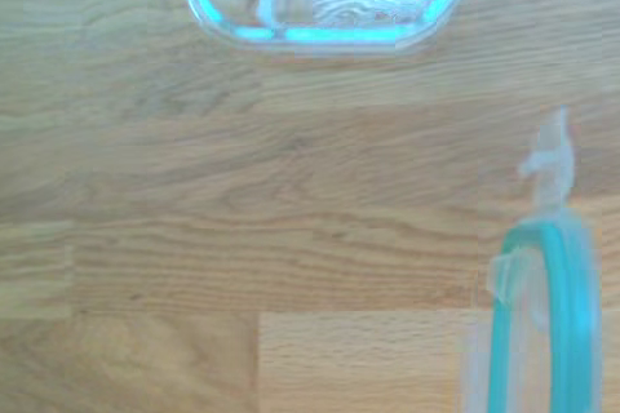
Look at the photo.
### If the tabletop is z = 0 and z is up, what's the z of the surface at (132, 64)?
0.0 centimeters

